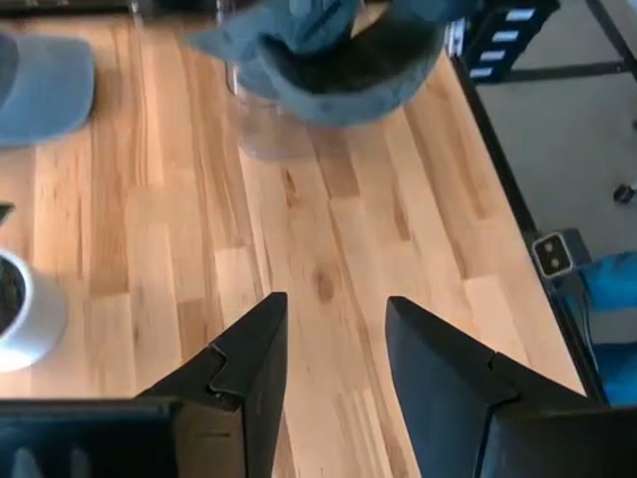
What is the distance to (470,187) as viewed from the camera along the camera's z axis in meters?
0.537

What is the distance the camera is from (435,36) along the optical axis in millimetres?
344

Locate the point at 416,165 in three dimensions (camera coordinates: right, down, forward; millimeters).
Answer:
(121, -91, 538)

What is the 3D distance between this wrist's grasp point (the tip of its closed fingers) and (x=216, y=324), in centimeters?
34.3

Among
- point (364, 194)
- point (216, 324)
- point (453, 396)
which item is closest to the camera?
point (453, 396)

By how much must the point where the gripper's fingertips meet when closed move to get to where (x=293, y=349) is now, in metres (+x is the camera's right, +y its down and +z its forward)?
(-0.032, 0.091, 0.320)

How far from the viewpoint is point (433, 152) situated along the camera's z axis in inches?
21.64

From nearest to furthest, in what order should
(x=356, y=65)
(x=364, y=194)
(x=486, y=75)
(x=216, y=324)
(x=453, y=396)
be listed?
1. (x=453, y=396)
2. (x=356, y=65)
3. (x=216, y=324)
4. (x=364, y=194)
5. (x=486, y=75)

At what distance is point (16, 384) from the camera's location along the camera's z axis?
380mm

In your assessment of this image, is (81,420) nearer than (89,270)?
Yes

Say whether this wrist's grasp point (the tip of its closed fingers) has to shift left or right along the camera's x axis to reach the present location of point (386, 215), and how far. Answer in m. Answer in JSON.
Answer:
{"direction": "right", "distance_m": 0.072}

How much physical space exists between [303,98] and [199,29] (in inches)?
12.35

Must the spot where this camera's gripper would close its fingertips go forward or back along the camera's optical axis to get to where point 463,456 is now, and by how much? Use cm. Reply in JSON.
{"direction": "back", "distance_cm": 4.1}

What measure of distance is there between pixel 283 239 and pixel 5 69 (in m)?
0.344

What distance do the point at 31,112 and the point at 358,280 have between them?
40.1cm

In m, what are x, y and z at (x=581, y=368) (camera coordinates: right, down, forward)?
(0.285, 0.140, 0.466)

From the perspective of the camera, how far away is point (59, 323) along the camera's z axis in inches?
15.55

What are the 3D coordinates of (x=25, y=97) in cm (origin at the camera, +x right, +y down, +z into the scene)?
(-31.6, -15.3, 45.3)

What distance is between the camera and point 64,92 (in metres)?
0.470

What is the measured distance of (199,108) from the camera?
1.715ft

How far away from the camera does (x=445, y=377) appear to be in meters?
0.074

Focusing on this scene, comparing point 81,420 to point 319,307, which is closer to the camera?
point 81,420

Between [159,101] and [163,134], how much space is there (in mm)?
48

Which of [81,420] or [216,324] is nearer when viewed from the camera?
[81,420]

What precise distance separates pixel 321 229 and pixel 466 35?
47.4 centimetres

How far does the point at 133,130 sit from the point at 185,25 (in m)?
0.178

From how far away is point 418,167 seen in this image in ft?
1.762
